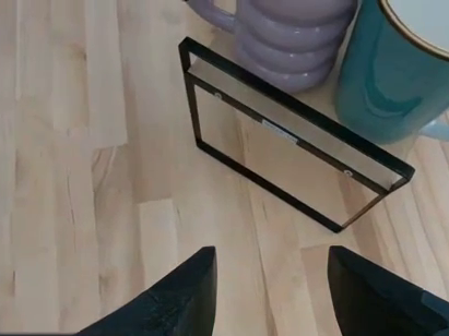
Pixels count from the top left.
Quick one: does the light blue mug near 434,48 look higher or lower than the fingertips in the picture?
higher

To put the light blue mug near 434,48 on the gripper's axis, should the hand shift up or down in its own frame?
up

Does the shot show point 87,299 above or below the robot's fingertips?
below

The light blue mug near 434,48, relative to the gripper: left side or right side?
right

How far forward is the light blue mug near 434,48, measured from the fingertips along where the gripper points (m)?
around 0.100 m

